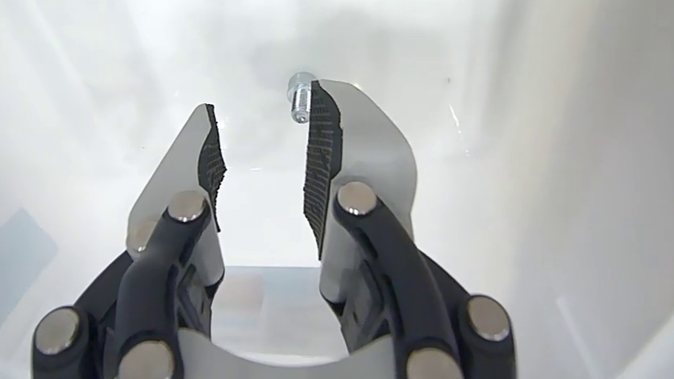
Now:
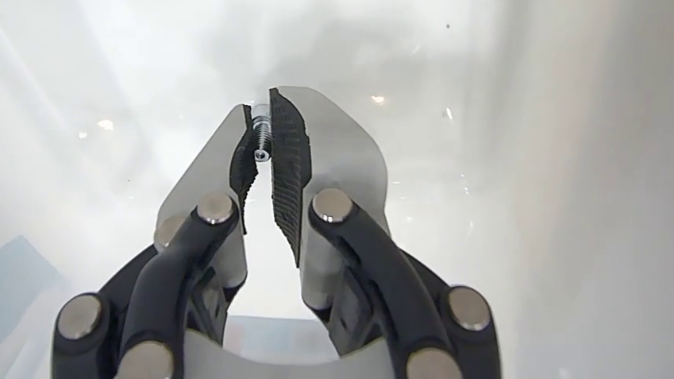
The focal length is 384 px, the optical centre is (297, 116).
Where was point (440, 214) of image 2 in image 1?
[440, 179]
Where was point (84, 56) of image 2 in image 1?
[111, 18]
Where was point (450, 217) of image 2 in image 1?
[449, 181]
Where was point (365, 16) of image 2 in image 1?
out of view
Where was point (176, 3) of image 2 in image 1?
out of view
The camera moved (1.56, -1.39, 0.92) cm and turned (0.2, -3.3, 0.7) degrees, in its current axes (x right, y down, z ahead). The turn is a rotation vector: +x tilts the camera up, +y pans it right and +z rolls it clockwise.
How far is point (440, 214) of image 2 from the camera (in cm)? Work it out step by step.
Match in image 1: (440, 179)
Lens distortion: small
Without the rotation = (440, 179) rotated by (-0.2, 3.3, -0.7) degrees = (467, 180)
Disparity in y = 180 - 214 = -34 px
Pixels from centre = 180 - 116 = 64 px
Depth = (focal length · move down - pixels from centre · move ahead) / disparity = (384 · (-1.39) - 64 · 0.92) / (-34) = (-533.76 - 58.88) / (-34) = -592.64 / (-34) = 17.4 cm
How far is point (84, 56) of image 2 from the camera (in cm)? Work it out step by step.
Match in image 1: (111, 18)
Lens distortion: small
Without the rotation = (111, 18) rotated by (-0.2, 3.3, -0.7) degrees = (137, 24)
Disparity in x = 137 - 84 = 53 px
Pixels from centre = 137 - 297 = -160 px
Depth = (focal length · move right - pixels from centre · move ahead) / disparity = (384 · 1.56 - (-160) · 0.92) / 53 = (599.04 - (-147.2)) / 53 = 746.24 / 53 = 14.1 cm
